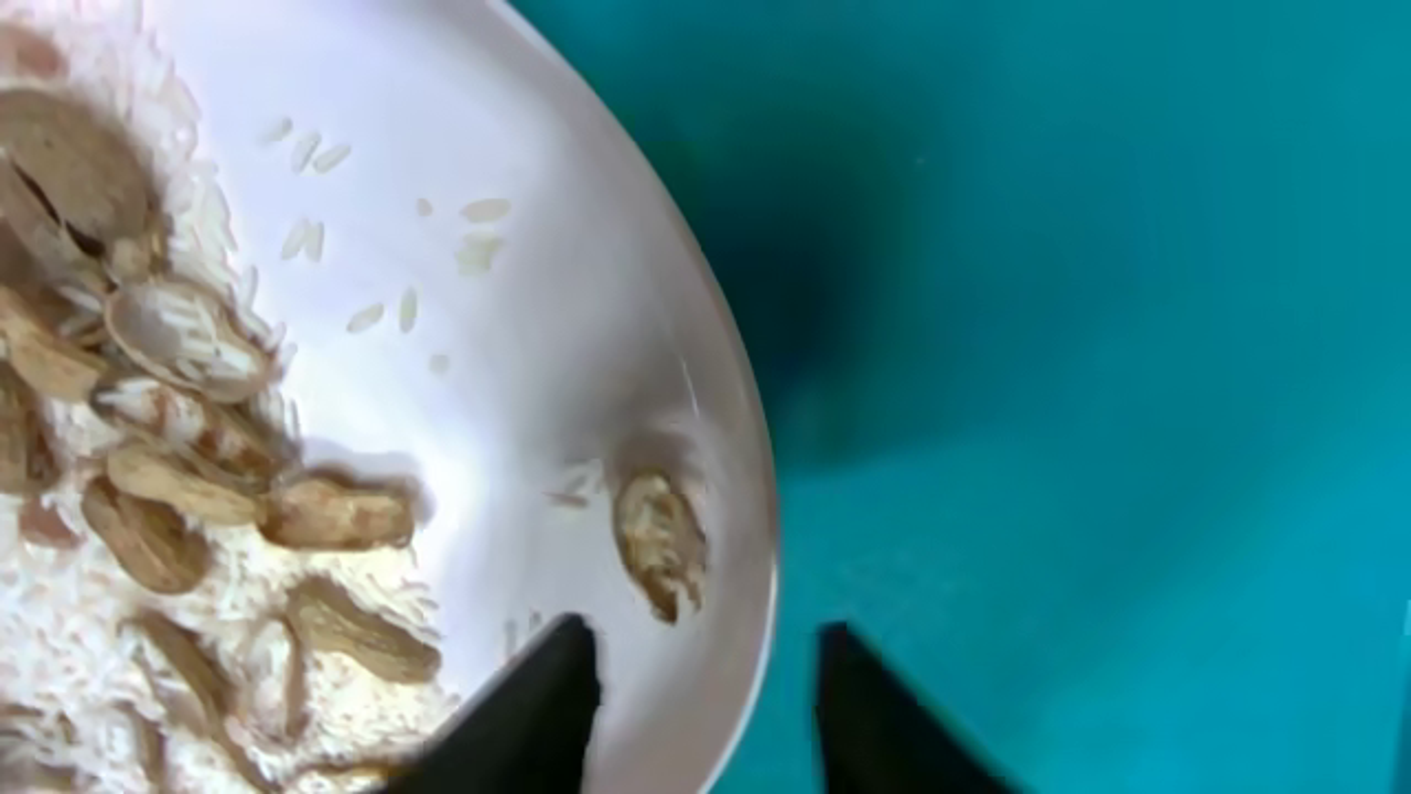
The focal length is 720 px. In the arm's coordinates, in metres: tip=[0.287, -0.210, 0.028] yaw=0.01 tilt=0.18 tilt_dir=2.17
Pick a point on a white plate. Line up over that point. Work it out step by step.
White plate: pixel (585, 338)
Where the gripper would land: (710, 597)
Offset right in the picture ~ -0.019 m
Offset up in the picture ~ 0.038 m
Picture right, in the arm's axes = (cos(yaw), sin(yaw)) = (cos(0.01), sin(0.01)) = (1.000, 0.010)
Picture up, in the arm's axes = (-sin(yaw), cos(yaw)) = (-0.010, 1.000)
Move = offset right * picture right + offset up * picture up = -0.019 * (1.000, 0.010) + 0.038 * (-0.010, 1.000) = (-0.019, 0.038) m
Goal = tip + move = (0.287, -0.210) + (-0.019, 0.038) = (0.268, -0.172) m
Distance to move = sqrt((-0.019)**2 + 0.038**2) = 0.042 m
Lined up before the move (within 0.02 m)? 0.042 >= 0.02, so no
